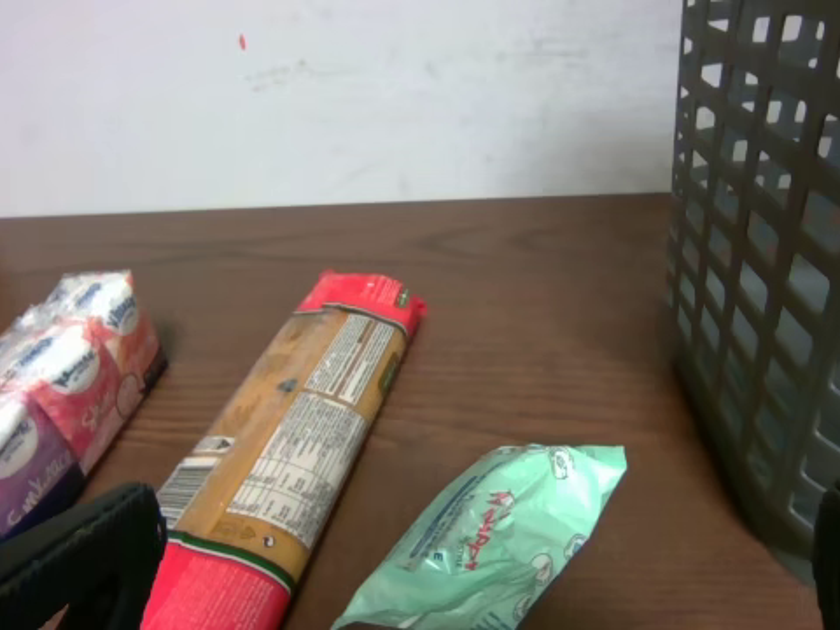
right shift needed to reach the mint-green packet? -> yes
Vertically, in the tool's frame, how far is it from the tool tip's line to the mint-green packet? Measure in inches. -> From the hand camera's perspective, the mint-green packet is offset from the gripper centerline by 4.1 inches down.
